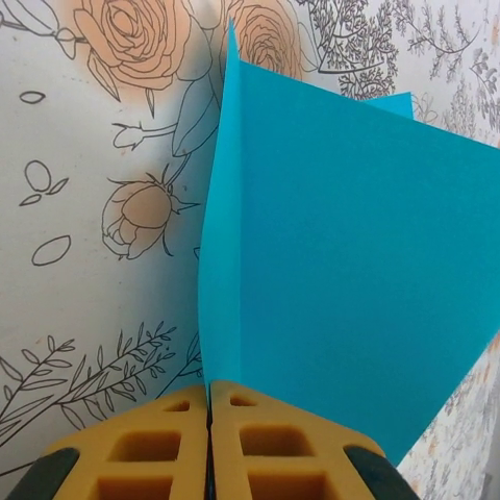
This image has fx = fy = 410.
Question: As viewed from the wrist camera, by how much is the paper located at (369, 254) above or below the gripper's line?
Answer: Nudge it 1.1 inches up.

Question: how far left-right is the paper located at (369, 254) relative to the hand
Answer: For the paper located at (369, 254): 1.5 inches to the right.

